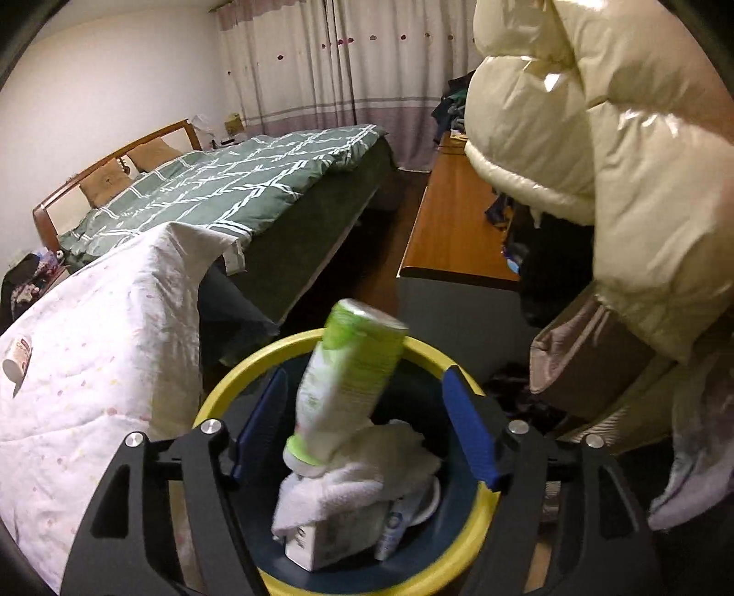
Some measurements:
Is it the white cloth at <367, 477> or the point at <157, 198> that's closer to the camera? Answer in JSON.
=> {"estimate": "white cloth at <367, 477>"}
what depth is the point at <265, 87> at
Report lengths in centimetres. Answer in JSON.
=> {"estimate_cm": 233.5}
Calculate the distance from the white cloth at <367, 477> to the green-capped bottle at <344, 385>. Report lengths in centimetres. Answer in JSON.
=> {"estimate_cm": 8.8}
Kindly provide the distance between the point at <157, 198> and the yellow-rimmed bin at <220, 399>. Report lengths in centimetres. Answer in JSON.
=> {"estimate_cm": 174.3}
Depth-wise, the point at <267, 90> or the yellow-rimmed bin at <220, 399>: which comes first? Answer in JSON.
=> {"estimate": "yellow-rimmed bin at <220, 399>"}
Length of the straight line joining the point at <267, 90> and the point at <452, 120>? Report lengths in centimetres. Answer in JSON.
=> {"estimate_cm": 214.4}
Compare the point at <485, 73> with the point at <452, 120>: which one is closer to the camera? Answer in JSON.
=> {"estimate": "point at <485, 73>"}
